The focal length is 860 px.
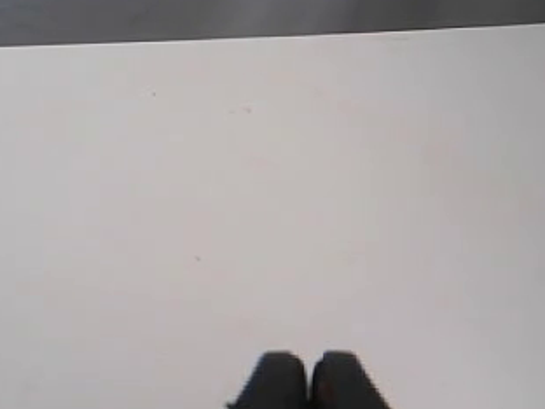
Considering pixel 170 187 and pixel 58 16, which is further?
pixel 58 16

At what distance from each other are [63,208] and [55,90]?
0.160 m

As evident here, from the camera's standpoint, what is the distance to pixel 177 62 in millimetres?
664

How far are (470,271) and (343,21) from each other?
2.784 ft

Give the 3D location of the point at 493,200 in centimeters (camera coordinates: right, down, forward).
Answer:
(12.7, -0.2, 49.1)

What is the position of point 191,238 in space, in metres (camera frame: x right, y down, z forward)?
(-0.044, 0.018, 0.467)

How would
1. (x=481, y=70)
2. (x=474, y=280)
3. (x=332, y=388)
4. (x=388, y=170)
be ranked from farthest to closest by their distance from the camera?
(x=481, y=70) > (x=388, y=170) > (x=474, y=280) > (x=332, y=388)

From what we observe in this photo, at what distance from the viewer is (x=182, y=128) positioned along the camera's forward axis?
573 mm

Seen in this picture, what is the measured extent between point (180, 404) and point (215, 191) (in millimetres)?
168

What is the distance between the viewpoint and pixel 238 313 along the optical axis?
0.414 m

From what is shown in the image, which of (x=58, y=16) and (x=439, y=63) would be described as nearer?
(x=439, y=63)

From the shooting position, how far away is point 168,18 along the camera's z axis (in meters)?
1.222

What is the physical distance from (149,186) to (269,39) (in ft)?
0.760

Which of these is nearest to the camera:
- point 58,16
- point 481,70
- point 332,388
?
point 332,388

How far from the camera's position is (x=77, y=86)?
2.065ft

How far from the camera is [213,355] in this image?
15.36 inches

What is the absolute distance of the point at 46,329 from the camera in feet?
1.342

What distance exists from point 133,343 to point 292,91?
272mm

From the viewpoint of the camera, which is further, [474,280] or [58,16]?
[58,16]

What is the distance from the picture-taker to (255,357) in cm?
38.8

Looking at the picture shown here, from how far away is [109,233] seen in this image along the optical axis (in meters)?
0.473

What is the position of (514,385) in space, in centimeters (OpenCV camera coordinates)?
(10.5, 7.8, 37.0)

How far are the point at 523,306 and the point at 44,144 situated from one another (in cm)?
31.7
